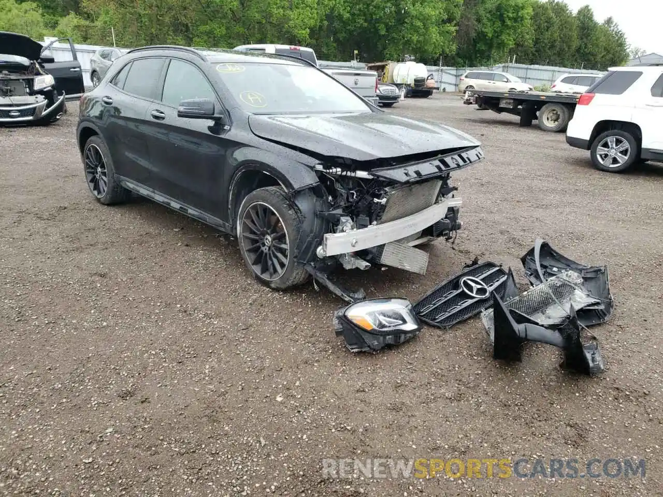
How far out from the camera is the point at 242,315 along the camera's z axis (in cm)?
353

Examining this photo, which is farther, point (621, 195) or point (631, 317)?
point (621, 195)

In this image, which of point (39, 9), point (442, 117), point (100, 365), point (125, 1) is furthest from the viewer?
point (39, 9)

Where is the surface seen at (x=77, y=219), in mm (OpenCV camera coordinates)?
(-2789, -316, 5367)

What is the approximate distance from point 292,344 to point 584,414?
1736 mm

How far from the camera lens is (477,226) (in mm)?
5617

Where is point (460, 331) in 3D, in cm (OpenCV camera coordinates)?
(90, 58, 341)

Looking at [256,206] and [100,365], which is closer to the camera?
[100,365]

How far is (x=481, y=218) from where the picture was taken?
5941 millimetres

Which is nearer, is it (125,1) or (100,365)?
(100,365)

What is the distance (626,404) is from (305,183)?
234 cm

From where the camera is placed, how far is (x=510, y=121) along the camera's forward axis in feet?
53.9

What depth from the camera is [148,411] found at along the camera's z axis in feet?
8.41

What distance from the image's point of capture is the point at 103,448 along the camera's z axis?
2322mm

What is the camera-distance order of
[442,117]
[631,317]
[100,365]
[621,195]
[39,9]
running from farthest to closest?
[39,9] → [442,117] → [621,195] → [631,317] → [100,365]

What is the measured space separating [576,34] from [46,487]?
74447 mm

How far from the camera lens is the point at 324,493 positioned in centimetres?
212

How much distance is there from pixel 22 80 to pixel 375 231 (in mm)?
10318

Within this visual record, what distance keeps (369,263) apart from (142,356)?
1613 millimetres

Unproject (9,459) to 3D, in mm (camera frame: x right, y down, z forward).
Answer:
(-1478, 970, 2236)

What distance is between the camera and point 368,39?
3931cm

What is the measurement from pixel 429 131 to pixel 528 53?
63.0m

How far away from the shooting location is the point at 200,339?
322 centimetres
